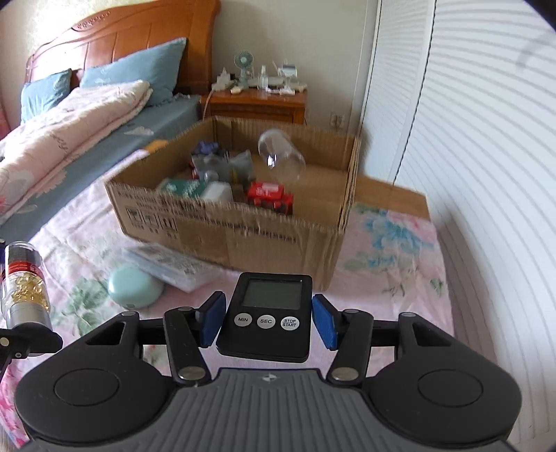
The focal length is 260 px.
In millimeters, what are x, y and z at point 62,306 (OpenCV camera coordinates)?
(-227, 74, 210)

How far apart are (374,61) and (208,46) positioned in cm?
85.7

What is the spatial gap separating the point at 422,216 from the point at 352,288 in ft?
0.649

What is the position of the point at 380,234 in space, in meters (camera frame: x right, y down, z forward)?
(0.142, -0.006, 0.307)

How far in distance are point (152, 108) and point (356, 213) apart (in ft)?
3.545

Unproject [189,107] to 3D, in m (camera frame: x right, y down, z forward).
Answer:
(-0.347, -0.579, 1.000)

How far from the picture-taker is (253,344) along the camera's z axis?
0.107 metres

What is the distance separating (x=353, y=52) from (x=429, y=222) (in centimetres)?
126.4

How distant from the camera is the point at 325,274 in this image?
219 millimetres

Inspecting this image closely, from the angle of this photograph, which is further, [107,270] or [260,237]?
[107,270]

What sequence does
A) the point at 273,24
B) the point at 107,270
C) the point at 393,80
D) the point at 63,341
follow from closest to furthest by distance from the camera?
the point at 63,341 → the point at 107,270 → the point at 393,80 → the point at 273,24

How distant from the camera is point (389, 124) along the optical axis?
861mm

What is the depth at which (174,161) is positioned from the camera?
0.351 m

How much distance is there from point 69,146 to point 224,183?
29.32 inches

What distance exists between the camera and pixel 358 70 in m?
1.151

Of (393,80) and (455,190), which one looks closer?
(455,190)

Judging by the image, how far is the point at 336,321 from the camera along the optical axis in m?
0.091

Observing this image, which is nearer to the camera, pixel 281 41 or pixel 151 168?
pixel 151 168

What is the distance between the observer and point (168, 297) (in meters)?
0.233

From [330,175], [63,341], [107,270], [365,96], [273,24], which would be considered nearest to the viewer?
[63,341]

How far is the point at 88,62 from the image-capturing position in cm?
105.1

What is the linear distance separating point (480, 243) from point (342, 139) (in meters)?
0.286

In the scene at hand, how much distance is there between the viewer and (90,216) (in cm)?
32.0
